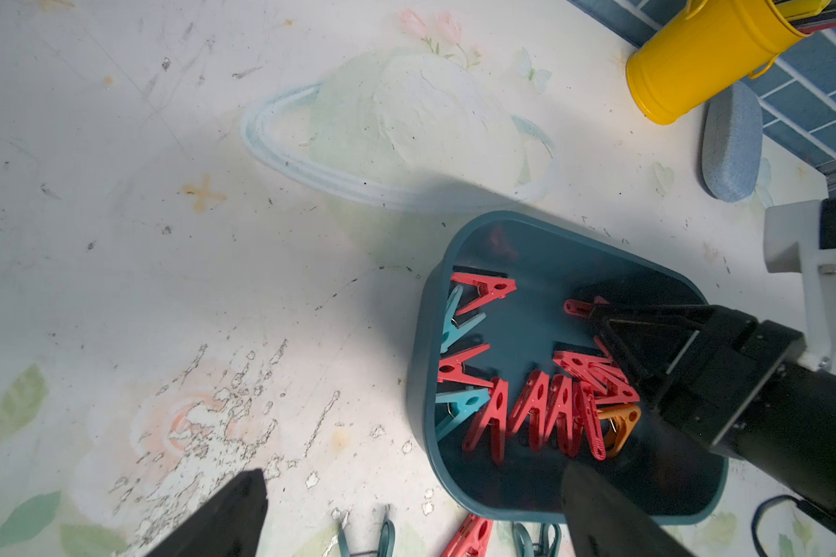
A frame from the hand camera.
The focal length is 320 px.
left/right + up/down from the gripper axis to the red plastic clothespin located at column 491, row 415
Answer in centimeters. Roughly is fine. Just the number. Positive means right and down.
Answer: (6, 9)
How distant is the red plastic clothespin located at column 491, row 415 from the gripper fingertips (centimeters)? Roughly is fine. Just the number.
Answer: 15
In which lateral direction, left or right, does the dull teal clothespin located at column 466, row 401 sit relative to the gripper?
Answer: right
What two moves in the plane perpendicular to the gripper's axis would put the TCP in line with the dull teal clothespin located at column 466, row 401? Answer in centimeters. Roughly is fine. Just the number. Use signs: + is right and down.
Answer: (4, 8)
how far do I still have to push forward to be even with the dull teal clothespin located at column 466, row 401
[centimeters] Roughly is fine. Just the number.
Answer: 11
